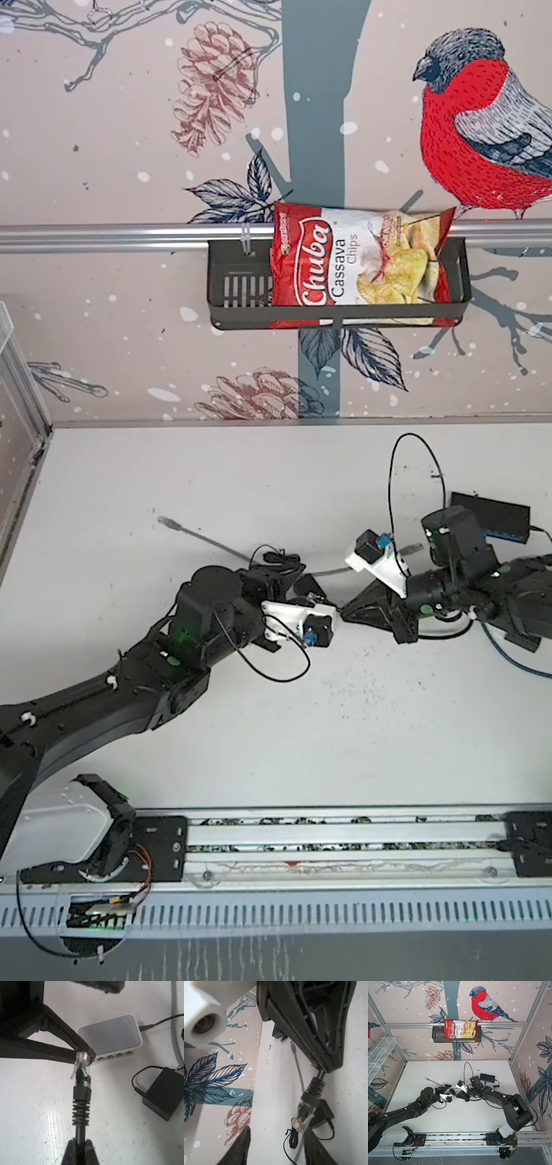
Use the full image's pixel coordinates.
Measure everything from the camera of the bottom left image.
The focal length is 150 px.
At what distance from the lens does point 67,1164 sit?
0.244 feet

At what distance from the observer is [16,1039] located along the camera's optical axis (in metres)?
0.108

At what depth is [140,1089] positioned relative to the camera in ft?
0.727

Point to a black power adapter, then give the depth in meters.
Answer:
(166, 1091), 0.187 meters

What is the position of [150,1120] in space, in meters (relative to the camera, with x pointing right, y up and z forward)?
(0.072, -0.055, 0.202)

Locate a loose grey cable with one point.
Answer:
(175, 1021)

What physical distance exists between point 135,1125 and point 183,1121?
0.180ft

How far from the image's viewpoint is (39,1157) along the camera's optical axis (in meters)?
0.215

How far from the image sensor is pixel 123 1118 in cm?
21.1

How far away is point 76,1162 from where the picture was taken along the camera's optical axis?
0.084 m

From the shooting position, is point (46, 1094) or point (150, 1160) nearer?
point (150, 1160)

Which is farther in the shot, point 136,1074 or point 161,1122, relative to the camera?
point 136,1074

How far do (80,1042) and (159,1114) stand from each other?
0.136 meters

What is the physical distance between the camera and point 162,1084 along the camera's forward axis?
0.192m

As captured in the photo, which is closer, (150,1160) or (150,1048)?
(150,1160)

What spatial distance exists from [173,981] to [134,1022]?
5.30 inches

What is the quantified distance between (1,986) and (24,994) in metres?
0.026

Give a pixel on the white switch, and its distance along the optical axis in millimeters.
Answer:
[110,1035], 248 millimeters

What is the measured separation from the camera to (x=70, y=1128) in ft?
0.728

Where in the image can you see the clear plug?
[82, 1066]

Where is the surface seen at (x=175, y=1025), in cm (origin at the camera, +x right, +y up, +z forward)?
(13.4, 7.3, 25.2)
